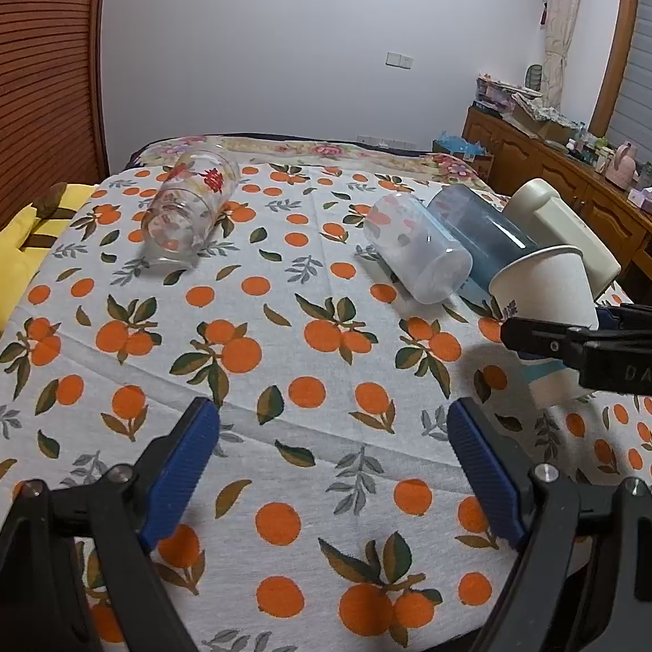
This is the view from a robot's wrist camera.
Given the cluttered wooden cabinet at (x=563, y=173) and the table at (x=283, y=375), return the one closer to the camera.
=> The table.
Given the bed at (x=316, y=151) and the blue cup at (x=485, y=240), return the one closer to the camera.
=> The blue cup.
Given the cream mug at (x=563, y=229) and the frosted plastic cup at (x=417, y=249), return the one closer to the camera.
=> The frosted plastic cup.
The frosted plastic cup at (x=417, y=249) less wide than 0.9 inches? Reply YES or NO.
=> NO.
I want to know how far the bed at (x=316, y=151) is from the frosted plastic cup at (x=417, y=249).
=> 1.182 metres.
